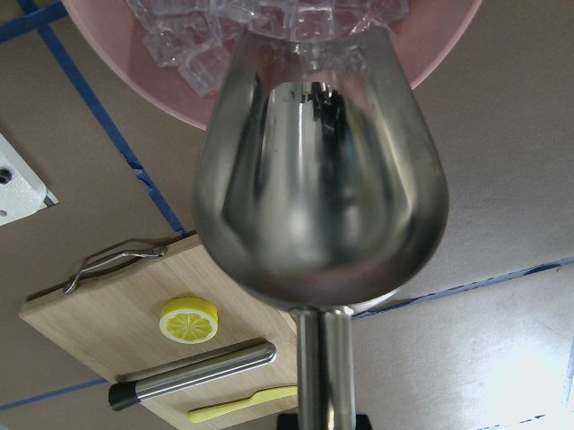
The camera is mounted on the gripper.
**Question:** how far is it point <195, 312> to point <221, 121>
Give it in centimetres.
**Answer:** 33.0 cm

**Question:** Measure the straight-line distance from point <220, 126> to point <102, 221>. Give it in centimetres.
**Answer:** 30.0 cm

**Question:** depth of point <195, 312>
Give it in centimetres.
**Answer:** 42.2 cm

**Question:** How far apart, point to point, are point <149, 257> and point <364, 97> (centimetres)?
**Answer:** 32.7 cm

